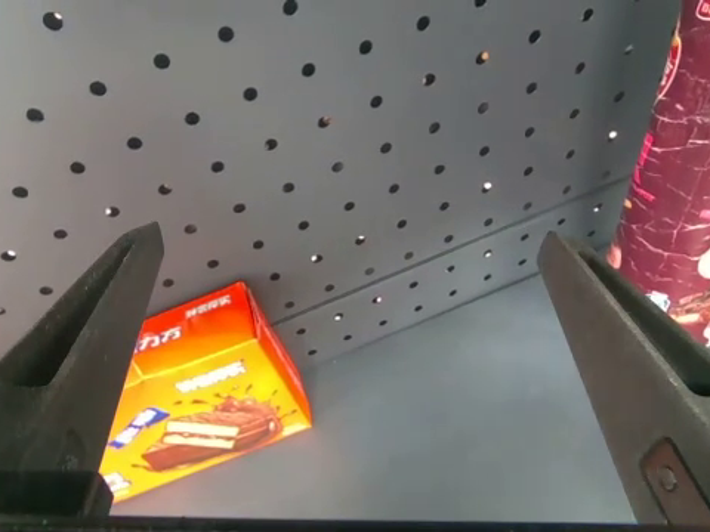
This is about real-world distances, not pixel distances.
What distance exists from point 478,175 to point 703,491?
0.679 feet

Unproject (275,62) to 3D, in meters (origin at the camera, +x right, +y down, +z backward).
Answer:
(-0.031, -0.080, -0.190)

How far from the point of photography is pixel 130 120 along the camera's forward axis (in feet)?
0.602

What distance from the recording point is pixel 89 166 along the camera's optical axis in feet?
0.621

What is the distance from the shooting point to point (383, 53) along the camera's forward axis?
0.204m

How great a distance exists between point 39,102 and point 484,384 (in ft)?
0.882

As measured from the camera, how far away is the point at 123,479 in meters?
0.273

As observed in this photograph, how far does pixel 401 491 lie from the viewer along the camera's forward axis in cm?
26.8

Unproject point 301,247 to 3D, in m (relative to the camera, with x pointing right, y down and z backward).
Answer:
(-0.029, -0.010, -0.258)

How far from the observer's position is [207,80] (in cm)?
18.5

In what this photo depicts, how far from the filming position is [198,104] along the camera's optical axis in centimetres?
18.9

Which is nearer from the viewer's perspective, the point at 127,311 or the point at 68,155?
the point at 127,311

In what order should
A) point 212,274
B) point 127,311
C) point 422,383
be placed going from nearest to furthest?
point 127,311
point 212,274
point 422,383

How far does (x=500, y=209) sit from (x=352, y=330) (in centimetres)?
11.7

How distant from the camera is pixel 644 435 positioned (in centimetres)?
9.3

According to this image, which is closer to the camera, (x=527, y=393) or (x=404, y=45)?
(x=404, y=45)

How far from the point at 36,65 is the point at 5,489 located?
15.4 centimetres

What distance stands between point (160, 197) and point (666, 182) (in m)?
0.219

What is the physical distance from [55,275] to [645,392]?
23.0cm

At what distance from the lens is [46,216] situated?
0.643 feet

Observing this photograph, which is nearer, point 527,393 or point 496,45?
point 496,45

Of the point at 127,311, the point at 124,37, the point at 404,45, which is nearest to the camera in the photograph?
the point at 127,311

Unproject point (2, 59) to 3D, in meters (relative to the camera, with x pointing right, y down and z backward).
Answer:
(-0.119, -0.070, -0.154)
